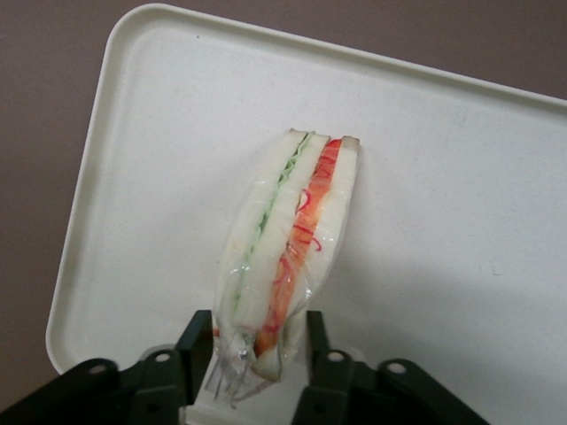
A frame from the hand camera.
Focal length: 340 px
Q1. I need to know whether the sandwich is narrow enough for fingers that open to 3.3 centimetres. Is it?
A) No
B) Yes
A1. A) No

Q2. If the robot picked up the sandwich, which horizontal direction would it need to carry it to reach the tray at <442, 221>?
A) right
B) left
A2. A) right

